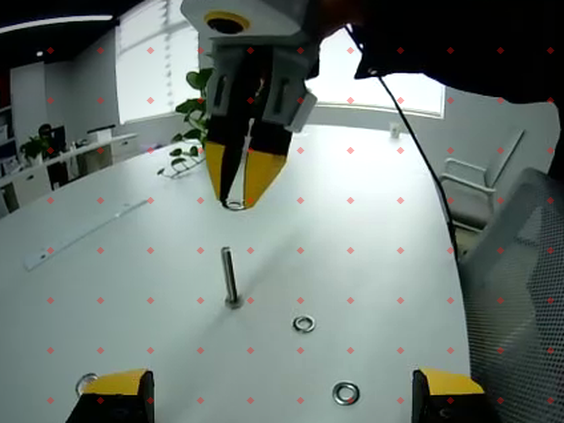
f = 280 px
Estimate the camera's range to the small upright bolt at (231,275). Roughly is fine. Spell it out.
Twenty-four centimetres.

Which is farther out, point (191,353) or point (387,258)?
Point (387,258).

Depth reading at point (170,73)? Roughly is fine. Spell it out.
Three hundred twenty-six centimetres.

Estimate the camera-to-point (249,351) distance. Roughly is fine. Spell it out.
Twenty centimetres.

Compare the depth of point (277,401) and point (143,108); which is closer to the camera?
Point (277,401).

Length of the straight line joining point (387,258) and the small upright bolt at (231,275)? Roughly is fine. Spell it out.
Twenty centimetres.

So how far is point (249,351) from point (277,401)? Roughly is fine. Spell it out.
Five centimetres.

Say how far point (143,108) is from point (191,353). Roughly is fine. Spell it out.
Four hundred twenty-eight centimetres.

